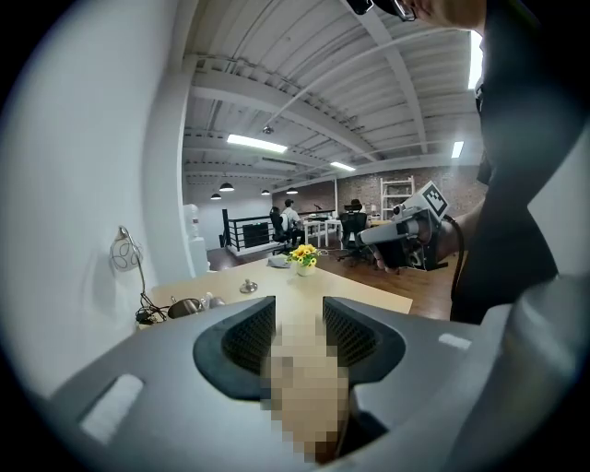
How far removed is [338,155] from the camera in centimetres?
422.2

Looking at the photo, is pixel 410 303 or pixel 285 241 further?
pixel 285 241

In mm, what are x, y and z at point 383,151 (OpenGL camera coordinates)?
(2783, 2580, -3622)

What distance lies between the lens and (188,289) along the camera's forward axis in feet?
2.127

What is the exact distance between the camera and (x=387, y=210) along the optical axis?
4.085 m

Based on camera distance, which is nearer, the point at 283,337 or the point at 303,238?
the point at 283,337

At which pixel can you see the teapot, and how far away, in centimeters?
(183, 305), 29.6 centimeters

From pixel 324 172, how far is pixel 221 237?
15.077 feet

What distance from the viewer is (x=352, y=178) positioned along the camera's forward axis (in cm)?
473.5

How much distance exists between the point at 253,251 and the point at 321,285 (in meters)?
3.400

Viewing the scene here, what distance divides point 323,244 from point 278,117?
135.46 inches

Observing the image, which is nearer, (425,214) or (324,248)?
(425,214)

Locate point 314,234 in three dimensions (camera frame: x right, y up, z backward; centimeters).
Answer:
(60.3, -5.8, -446.6)

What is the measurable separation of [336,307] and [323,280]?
0.705 metres

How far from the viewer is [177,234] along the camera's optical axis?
36.40 inches

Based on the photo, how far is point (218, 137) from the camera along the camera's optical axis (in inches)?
103.17

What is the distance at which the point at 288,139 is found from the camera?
322.1 centimetres

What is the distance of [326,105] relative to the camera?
75.59 inches
